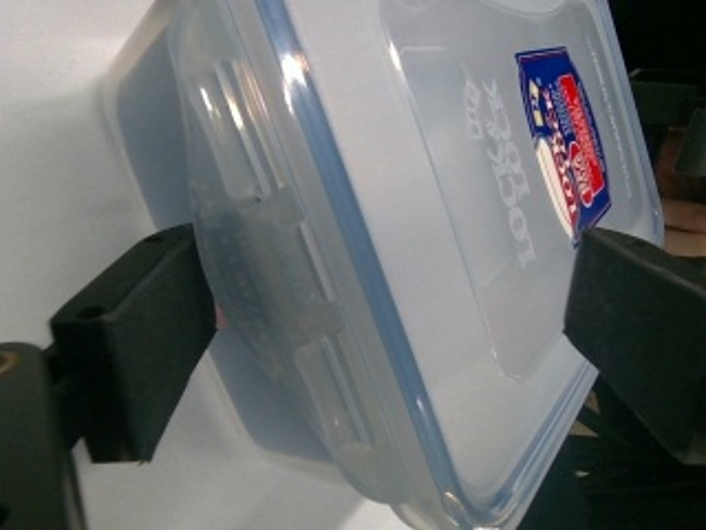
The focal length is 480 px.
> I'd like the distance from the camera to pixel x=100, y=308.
2.6 in
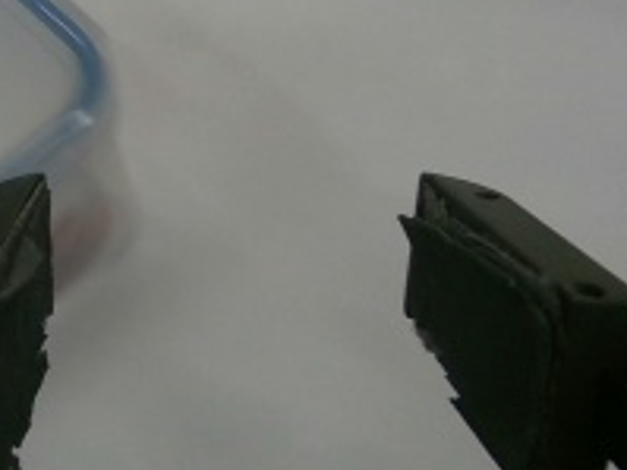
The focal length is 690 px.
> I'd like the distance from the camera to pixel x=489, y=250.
3.5 in
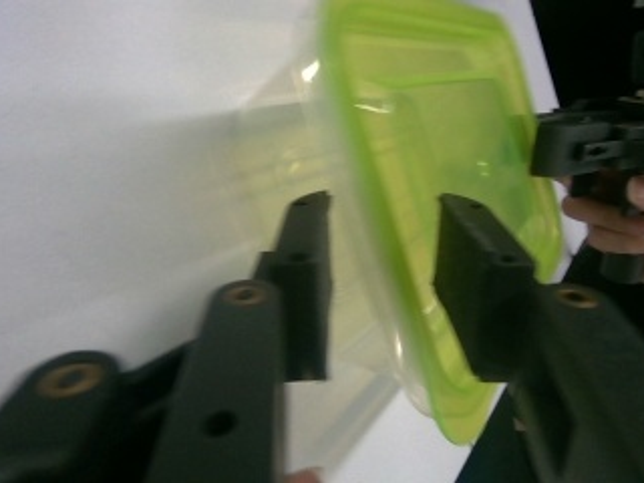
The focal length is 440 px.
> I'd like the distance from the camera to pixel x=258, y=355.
2.4 in
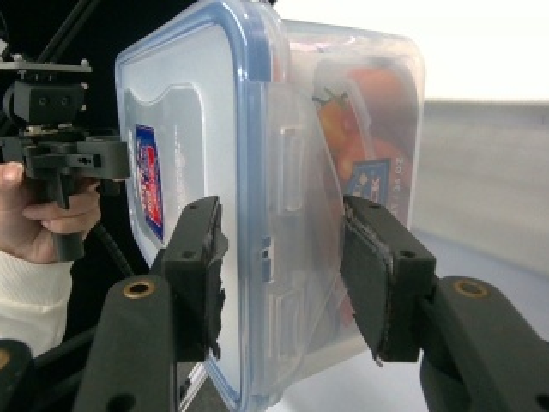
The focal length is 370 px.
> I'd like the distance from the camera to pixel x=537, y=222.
11.7 in
